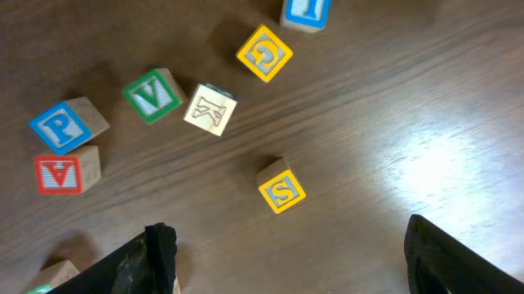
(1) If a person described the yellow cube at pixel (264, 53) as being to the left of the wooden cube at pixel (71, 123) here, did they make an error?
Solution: yes
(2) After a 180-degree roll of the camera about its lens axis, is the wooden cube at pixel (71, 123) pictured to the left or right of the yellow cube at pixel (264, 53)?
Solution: right
